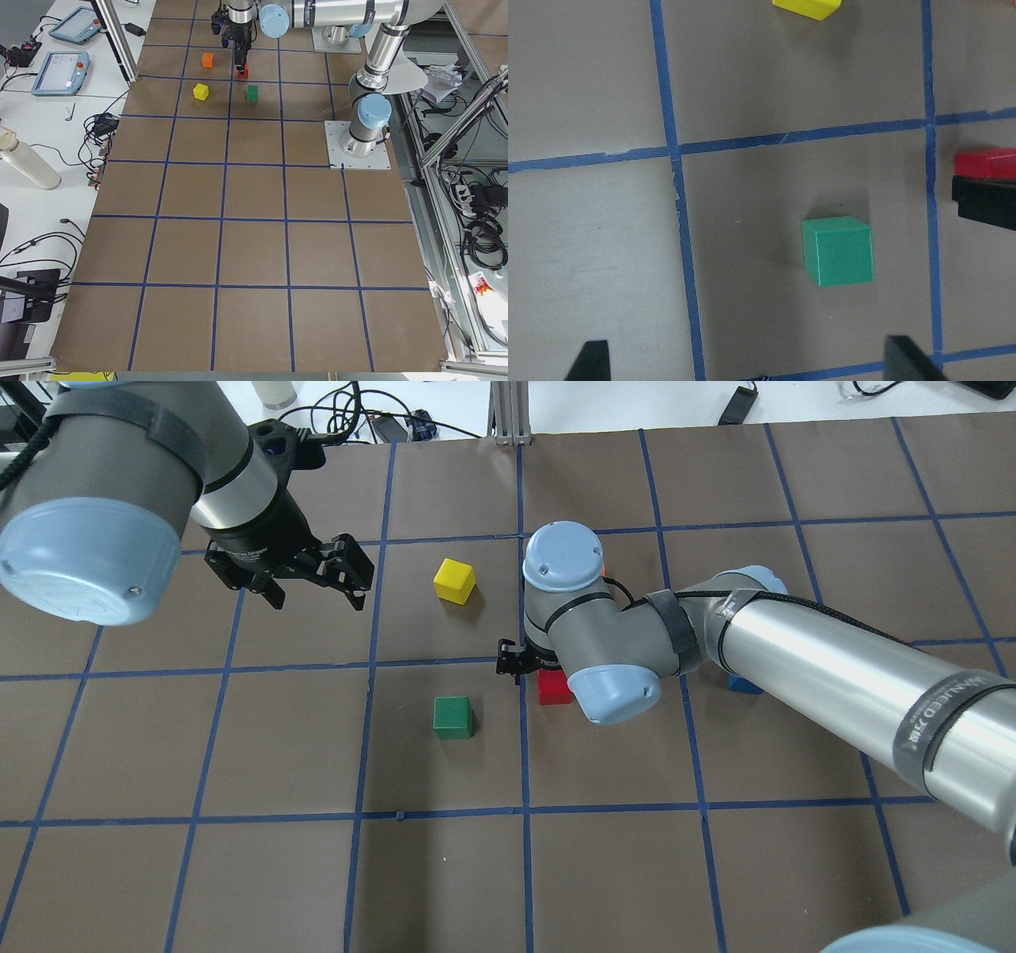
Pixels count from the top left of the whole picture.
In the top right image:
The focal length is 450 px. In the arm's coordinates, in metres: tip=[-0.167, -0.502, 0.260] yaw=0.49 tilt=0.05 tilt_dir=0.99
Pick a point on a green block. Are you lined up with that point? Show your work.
Green block: pixel (837, 250)
Going straight down, the gripper lands at: (710, 223)
Error right in the image ≈ 0.105 m
Error up in the image ≈ -0.018 m
Image right, in the arm's axes = (cos(yaw), sin(yaw)) = (cos(0.49), sin(0.49)) = (0.882, 0.471)
Image up, in the arm's axes = (-sin(yaw), cos(yaw)) = (-0.471, 0.882)
Move = error right × image right + error up × image up = 0.105 × (0.882, 0.471) + (-0.018) × (-0.471, 0.882) = (0.101, 0.034) m
Target = tip + move = (-0.167, -0.502) + (0.101, 0.034) = (-0.066, -0.468) m
Distance to move = √(0.101² + 0.034²) = 0.107 m
Lined up (within 0.02 m)? 0.107 ≥ 0.02, so no
